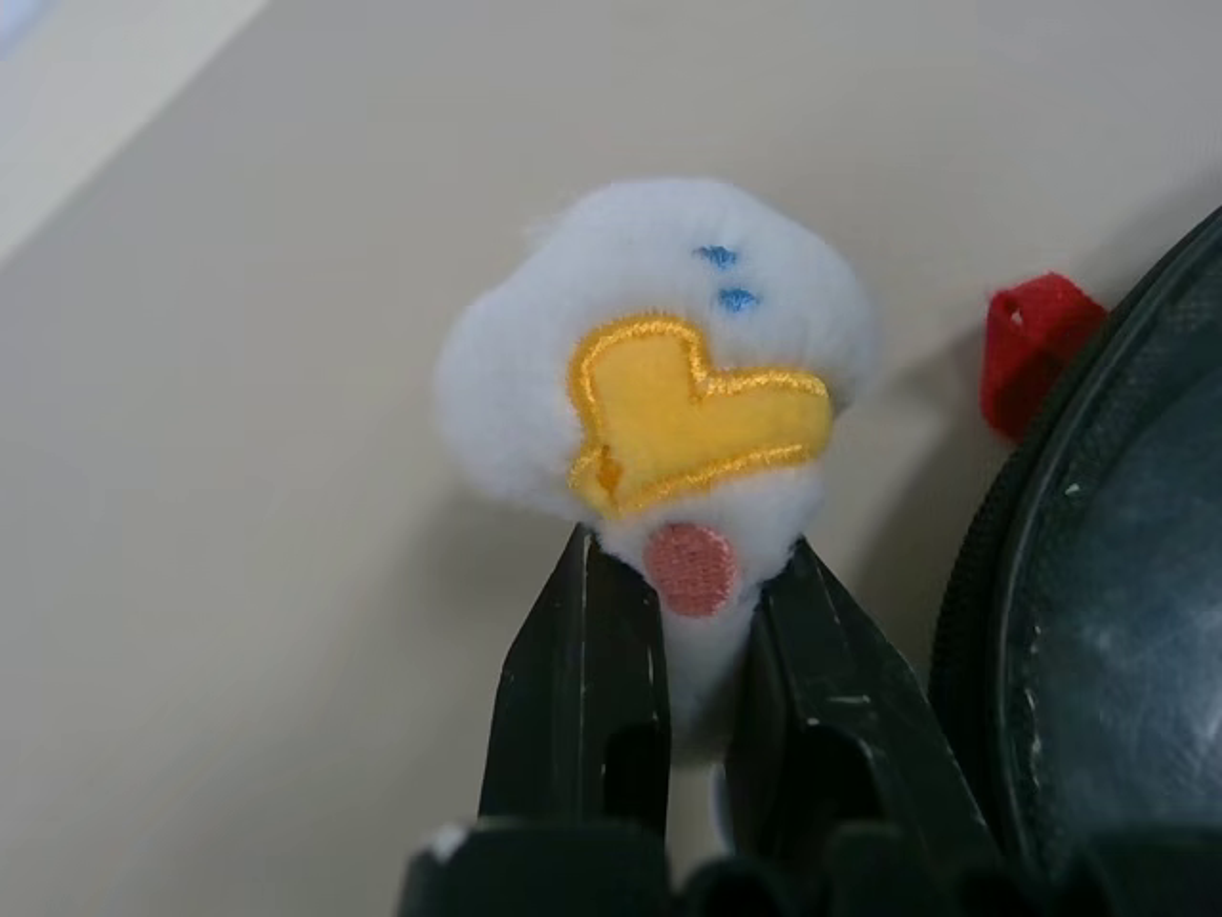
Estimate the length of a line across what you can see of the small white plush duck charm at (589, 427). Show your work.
Physical size ≈ 4.3 cm
Opposite edges: (438, 368), (811, 515)
Size in the image = √((811 − 438)² + (515 − 368)²) = 401 px
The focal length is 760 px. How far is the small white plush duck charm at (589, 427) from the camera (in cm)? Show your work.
Depth = focal length × physical size ÷ size in the image = 760 × 4.3 ÷ 401 = 8.1 cm
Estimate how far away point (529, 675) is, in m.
0.065
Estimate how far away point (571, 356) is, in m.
0.077
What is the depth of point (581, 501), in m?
0.078
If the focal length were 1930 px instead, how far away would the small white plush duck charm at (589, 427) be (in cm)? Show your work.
Depth = focal length × physical size ÷ size in the image = 1930 × 4.3 ÷ 401 = 20.7 cm
